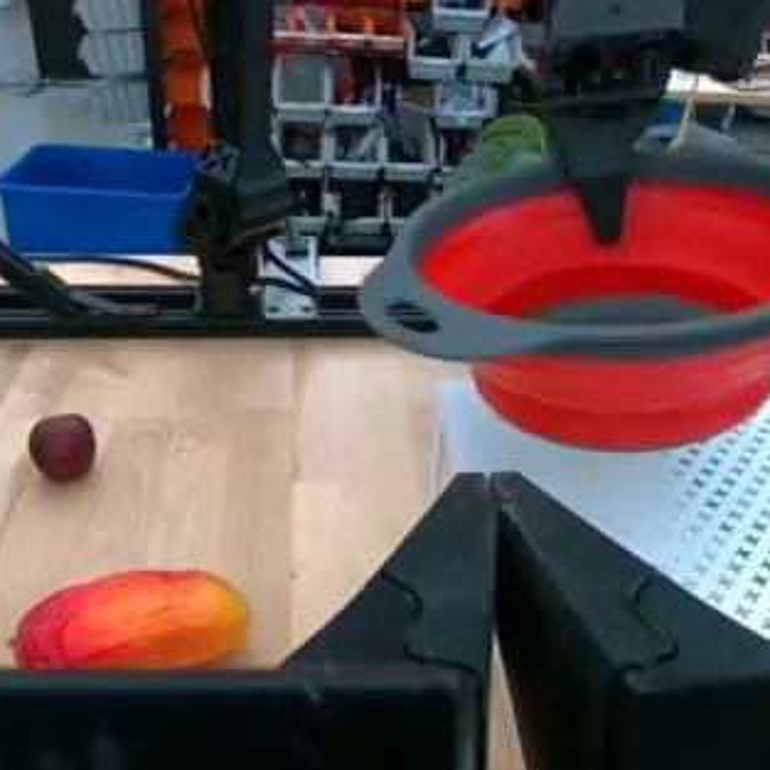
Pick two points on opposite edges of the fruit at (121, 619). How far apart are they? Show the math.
Actual size ≈ 11.6 cm
Endpoints: (20, 619), (247, 619)
Apparent size = 247 - 20 = 227 px
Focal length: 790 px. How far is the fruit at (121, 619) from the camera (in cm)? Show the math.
Depth = focal length × actual size / apparent size = 790 × 11.6 / 227 = 40.4 cm
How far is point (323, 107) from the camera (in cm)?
222.6
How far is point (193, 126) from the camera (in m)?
2.740
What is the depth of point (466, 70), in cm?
221.6
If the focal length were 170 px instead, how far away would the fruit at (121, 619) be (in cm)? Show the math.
Depth = focal length × actual size / apparent size = 170 × 11.6 / 227 = 8.7 cm
